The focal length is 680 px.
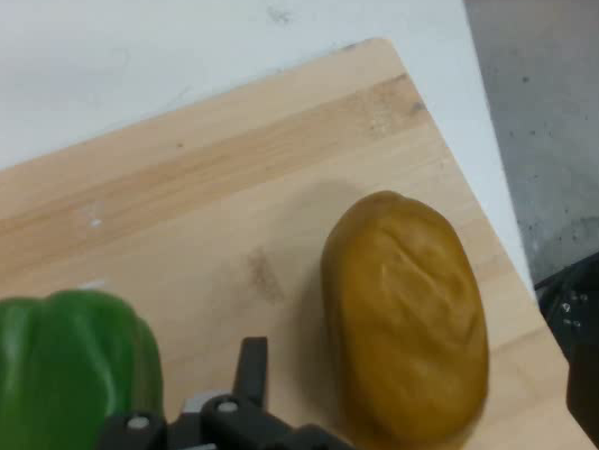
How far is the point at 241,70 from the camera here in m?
0.307

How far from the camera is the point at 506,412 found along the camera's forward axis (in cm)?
25.2

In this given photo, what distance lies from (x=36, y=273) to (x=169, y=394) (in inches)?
2.69

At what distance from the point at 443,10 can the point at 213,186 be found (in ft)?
0.477

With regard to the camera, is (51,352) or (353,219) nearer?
(51,352)

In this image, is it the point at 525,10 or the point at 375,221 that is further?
the point at 525,10

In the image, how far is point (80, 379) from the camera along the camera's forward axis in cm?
18.8

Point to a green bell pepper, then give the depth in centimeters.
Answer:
(38, 401), 18.5 centimeters

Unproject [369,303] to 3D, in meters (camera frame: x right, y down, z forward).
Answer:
(0.022, 0.024, 0.209)

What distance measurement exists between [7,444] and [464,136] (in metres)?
0.218

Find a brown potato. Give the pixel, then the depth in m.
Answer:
(408, 315), 0.207 m

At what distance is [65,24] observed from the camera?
0.309m

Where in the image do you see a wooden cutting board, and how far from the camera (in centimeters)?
(201, 193), 27.2 centimeters

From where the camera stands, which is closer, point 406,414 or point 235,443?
point 235,443

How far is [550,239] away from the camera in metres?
0.875

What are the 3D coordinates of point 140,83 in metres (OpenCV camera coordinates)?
(-0.070, -0.062, 0.301)

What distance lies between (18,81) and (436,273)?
0.200 metres

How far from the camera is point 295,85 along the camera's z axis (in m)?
0.292

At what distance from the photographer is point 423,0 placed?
329mm

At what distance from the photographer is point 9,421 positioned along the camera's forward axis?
0.182 m
